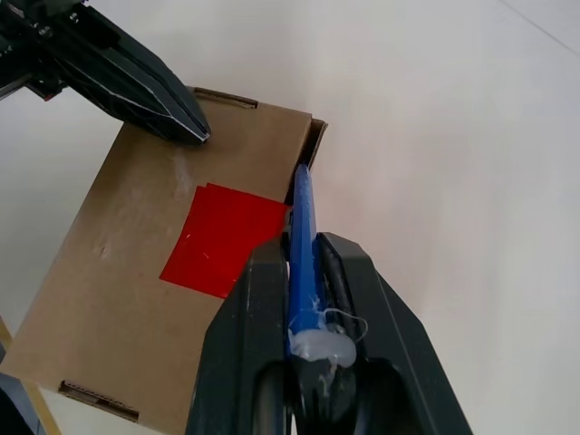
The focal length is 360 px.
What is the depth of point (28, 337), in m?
0.122
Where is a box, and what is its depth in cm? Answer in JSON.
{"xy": [110, 337], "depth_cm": 12.1}
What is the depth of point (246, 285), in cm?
6.9
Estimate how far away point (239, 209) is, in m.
0.140
